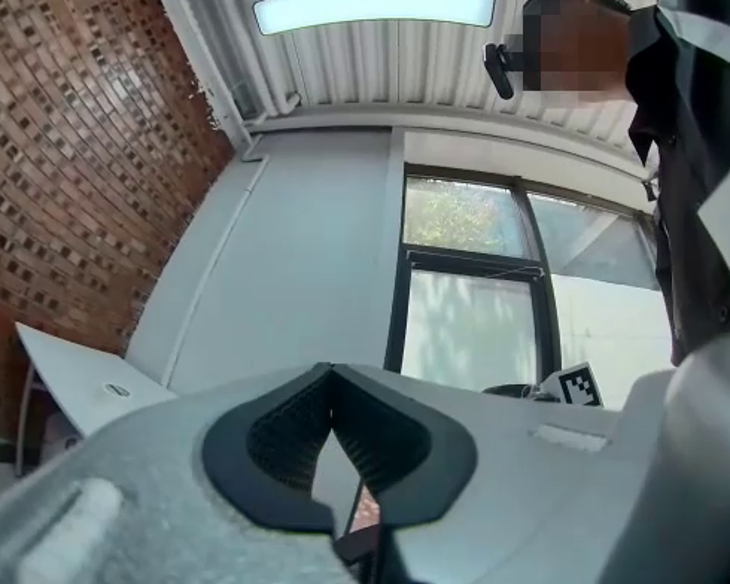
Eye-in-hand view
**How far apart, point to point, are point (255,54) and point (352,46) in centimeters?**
67.0 cm

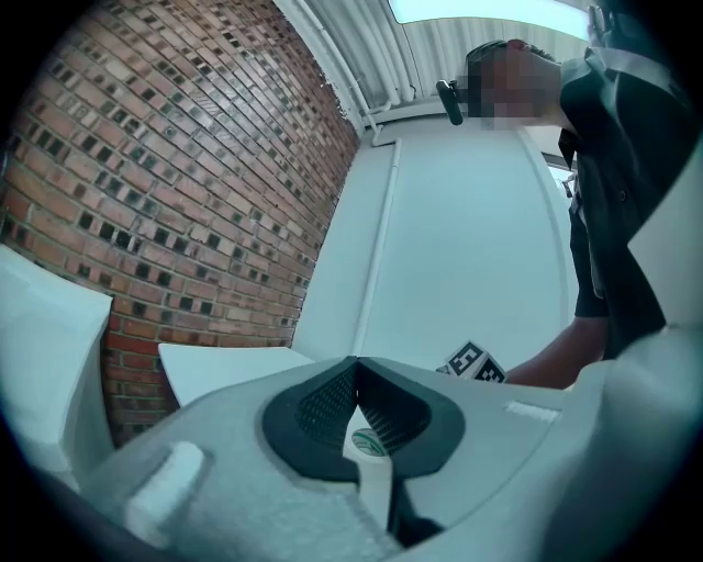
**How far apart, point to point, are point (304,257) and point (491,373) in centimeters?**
91.4 cm

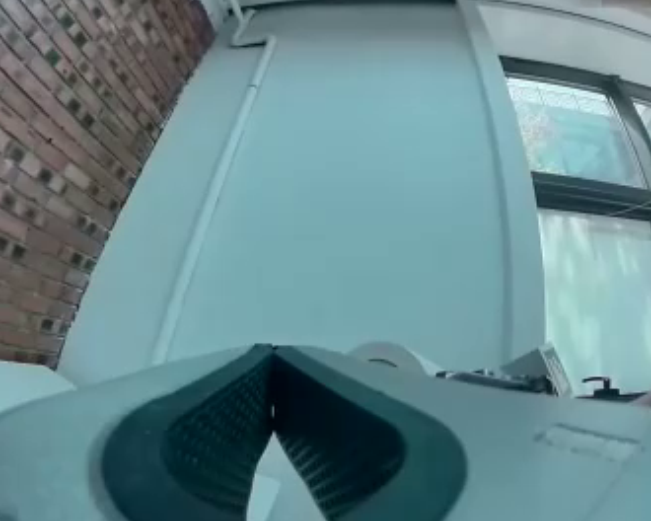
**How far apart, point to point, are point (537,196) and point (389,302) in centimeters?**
86.0 cm

